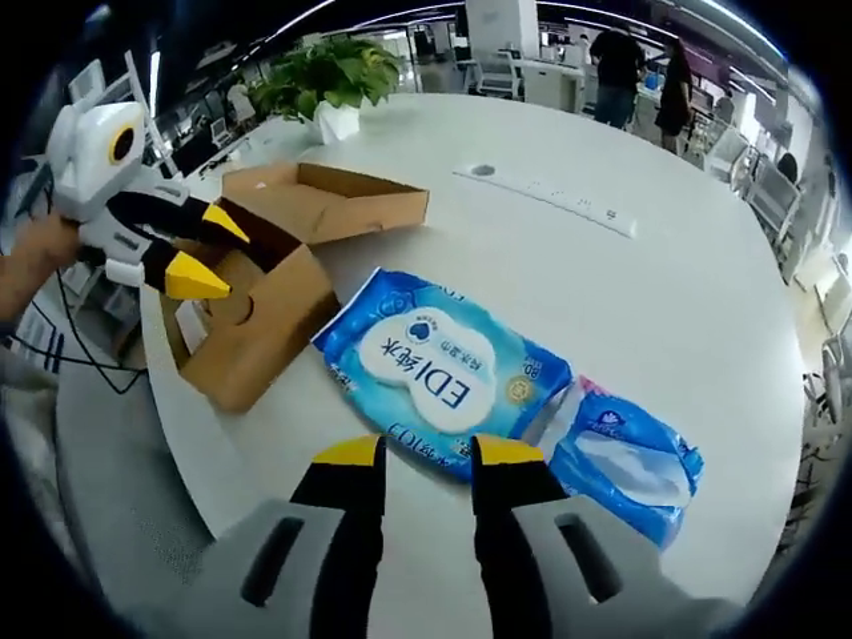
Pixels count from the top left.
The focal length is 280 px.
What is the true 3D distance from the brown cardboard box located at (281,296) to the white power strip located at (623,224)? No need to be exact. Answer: The 3D distance between the brown cardboard box located at (281,296) and the white power strip located at (623,224) comes to 419 mm.
